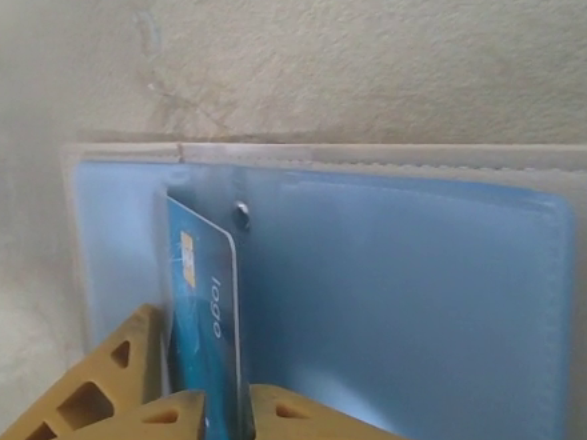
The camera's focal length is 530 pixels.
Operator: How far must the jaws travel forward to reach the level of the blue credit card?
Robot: About 2.3 cm
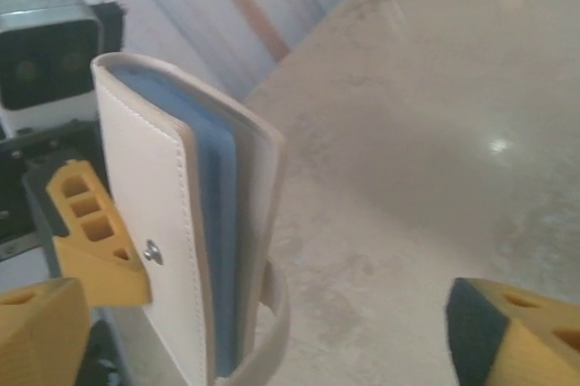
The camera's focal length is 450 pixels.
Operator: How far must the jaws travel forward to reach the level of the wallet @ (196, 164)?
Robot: About 2.7 cm
